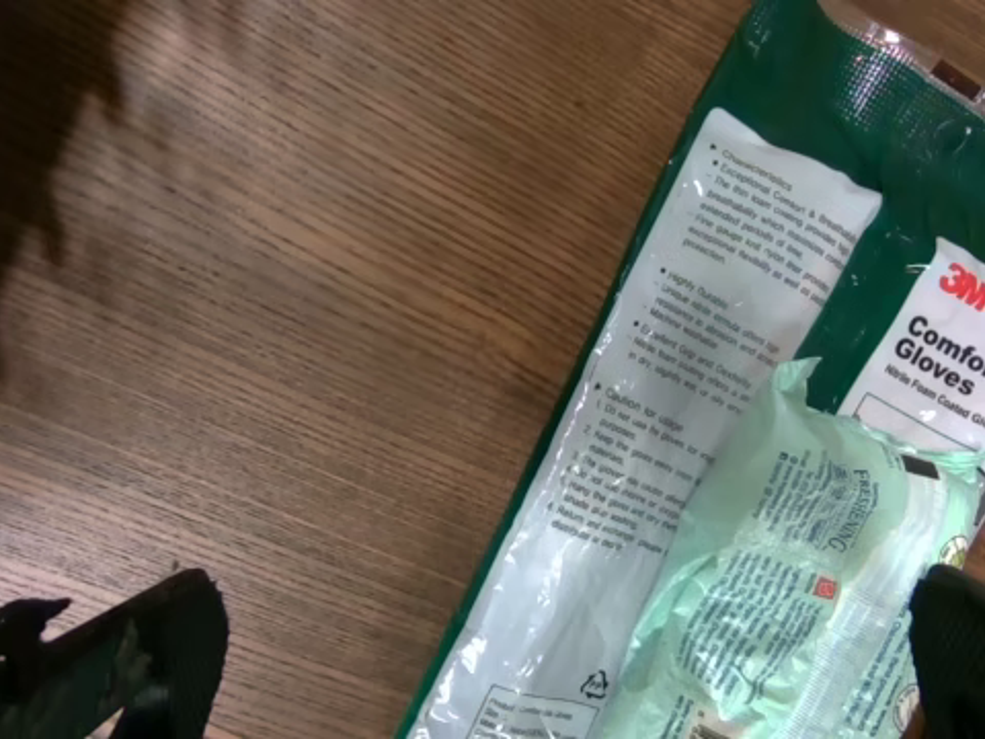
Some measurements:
Estimate the sideways and vertical offset of the package at [873, 237] from the gripper's line of sight. Round it.
right by 8 cm / up by 3 cm
Do we move right or left to line up with the pale green packet?
right
How far away along the pointing direction is the pale green packet from the gripper fingertips? Round it.
5 cm
fingertips to the package at [873, 237], forward component along the gripper's pointing direction only? Round it.
11 cm
